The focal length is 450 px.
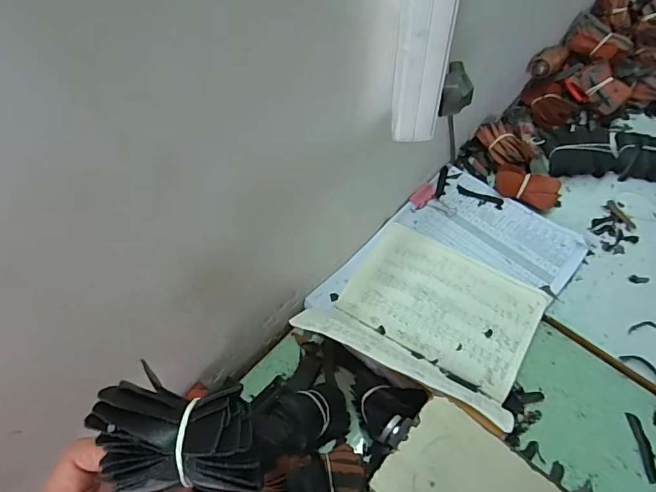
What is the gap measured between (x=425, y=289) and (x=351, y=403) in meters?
0.159

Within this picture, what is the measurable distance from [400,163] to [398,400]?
27.5 centimetres

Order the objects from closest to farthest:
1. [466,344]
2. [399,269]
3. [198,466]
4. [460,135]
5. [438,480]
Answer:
[198,466]
[438,480]
[466,344]
[399,269]
[460,135]

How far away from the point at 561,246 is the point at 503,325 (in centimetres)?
14.2

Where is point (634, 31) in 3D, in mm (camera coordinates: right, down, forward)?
(491, -347, 738)

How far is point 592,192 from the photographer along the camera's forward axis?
64.4 centimetres

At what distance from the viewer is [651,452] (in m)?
0.475

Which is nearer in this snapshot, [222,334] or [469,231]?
[222,334]

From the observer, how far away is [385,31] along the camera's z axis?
0.355 metres

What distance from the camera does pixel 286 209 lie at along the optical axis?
435 mm

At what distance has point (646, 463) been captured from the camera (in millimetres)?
471

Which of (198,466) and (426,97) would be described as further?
(426,97)

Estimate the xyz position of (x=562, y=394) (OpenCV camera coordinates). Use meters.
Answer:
(0.250, 0.158, 0.511)

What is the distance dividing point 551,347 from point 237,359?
0.359 meters

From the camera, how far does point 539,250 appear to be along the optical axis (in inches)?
23.09

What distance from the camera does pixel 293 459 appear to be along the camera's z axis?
0.452 m

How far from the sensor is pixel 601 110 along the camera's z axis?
0.688 meters

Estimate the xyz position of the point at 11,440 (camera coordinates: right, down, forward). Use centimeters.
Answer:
(-22.5, 13.8, 31.7)

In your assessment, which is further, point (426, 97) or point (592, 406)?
point (592, 406)

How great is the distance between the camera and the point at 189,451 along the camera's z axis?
0.215 metres

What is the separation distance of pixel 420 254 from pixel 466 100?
239mm

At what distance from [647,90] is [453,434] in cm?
65.5

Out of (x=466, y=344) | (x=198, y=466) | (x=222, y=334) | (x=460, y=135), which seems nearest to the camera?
(x=198, y=466)
